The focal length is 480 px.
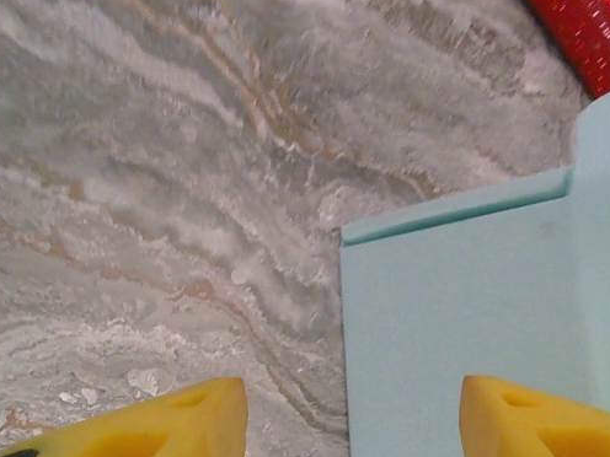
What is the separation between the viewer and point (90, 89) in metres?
0.17

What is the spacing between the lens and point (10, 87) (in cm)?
15.4

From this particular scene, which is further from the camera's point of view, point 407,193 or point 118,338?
point 407,193

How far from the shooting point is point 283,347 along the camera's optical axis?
7.23 inches

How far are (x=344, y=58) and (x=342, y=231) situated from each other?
0.270 feet

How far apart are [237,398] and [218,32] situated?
0.15 m

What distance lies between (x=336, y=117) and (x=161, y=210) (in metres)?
0.09

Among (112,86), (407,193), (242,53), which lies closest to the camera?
(112,86)

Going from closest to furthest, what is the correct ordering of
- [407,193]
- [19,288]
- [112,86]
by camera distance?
1. [19,288]
2. [112,86]
3. [407,193]

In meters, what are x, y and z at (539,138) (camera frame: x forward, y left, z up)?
(0.288, -0.146, 0.056)

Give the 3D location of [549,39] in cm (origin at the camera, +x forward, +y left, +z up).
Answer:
(31.2, -16.6, 12.8)

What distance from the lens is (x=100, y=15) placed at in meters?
0.17

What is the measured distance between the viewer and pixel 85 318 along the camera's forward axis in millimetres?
154

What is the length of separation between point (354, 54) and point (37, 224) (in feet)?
0.49

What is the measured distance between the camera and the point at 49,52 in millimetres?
161

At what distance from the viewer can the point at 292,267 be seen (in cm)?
19.1

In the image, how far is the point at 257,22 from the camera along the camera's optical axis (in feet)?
0.66

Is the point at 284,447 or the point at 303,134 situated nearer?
the point at 284,447

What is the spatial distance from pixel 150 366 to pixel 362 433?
0.270ft

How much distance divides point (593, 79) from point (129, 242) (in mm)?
313

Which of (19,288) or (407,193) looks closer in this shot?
(19,288)

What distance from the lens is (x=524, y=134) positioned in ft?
0.92

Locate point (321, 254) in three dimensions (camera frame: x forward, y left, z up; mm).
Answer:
(198, -7, -11)
